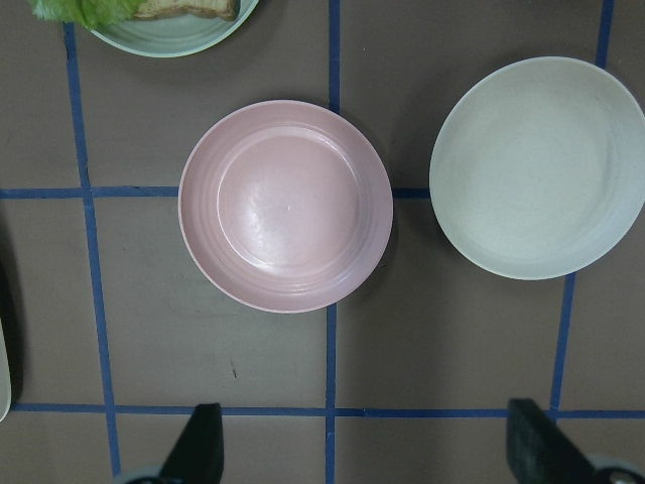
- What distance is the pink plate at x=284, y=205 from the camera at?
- It's about 0.458m away.
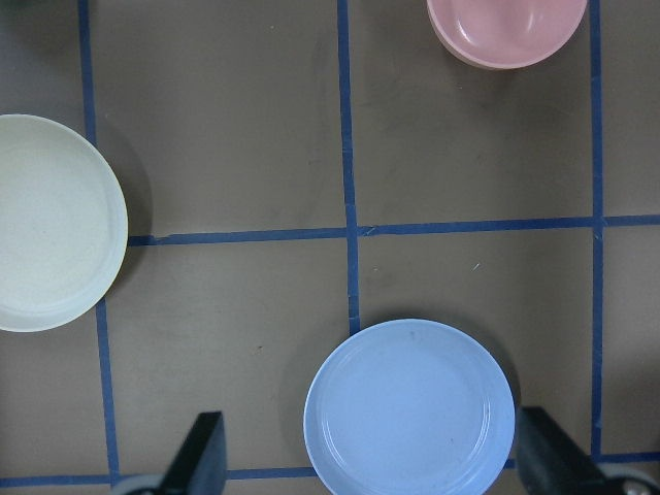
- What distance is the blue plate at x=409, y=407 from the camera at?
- It's about 0.474m away.
